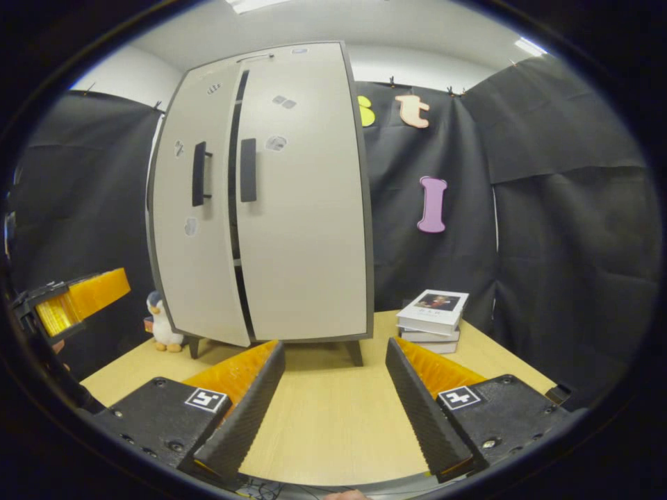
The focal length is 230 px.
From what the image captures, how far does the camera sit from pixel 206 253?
1.227ft

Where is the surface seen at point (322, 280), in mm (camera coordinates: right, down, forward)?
(-23, 68, 439)

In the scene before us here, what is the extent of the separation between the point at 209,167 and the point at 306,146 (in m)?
0.198

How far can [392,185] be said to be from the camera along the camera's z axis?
3.113 feet

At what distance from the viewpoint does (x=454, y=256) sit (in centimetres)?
95.6

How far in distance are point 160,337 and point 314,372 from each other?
51.8 cm

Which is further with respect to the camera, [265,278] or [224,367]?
[265,278]

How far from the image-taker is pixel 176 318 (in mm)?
422

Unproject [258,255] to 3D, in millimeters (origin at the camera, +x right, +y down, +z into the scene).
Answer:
(-145, 11, 415)

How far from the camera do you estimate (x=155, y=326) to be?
0.522 m

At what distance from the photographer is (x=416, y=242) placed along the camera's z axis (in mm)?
970

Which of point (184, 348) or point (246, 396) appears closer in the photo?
point (246, 396)

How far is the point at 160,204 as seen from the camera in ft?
1.285

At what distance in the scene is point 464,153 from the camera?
89.1 centimetres

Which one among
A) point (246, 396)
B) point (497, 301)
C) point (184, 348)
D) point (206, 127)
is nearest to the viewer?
point (246, 396)

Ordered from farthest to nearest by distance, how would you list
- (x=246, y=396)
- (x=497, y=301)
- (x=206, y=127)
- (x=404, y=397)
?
(x=497, y=301), (x=206, y=127), (x=404, y=397), (x=246, y=396)

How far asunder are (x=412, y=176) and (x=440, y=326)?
75.6cm

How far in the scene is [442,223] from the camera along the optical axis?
94.8 cm

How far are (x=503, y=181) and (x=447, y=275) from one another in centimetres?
60.6

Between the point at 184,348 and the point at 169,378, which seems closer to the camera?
the point at 169,378

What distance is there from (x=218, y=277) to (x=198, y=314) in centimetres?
13.1

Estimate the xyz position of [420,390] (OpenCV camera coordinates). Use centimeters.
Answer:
(4.2, 7.5, 8.0)

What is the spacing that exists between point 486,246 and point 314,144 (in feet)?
3.209
